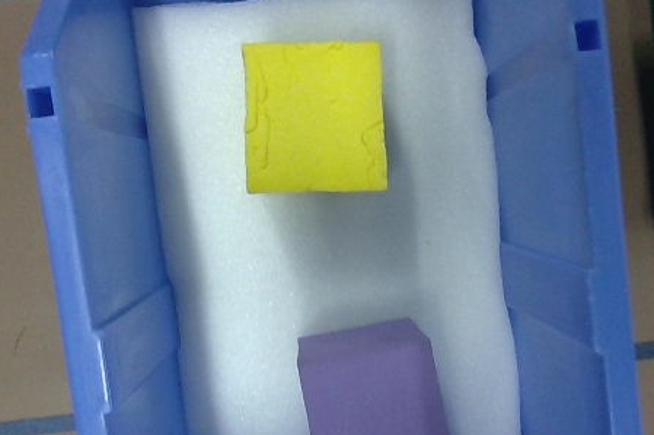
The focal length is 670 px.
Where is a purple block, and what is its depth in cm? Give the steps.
Location: (379, 431)
Opposite edges: (308, 419), (440, 396)
Size in pixels = √((440 - 308)² + (419 - 396)²) = 134 px
Physical size ≈ 5.7 cm
Distance = focal length · physical size / size in pixels = 670 · 5.7 / 134 = 28.5 cm
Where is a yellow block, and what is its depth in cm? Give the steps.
Location: (313, 121)
Opposite edges: (313, 42), (317, 189)
Size in pixels = √((317 - 313)² + (189 - 42)²) = 147 px
Physical size ≈ 6.0 cm
Distance = focal length · physical size / size in pixels = 670 · 6.0 / 147 = 27.3 cm
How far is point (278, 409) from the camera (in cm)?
34.4
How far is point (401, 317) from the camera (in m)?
0.343
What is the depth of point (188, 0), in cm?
33.6
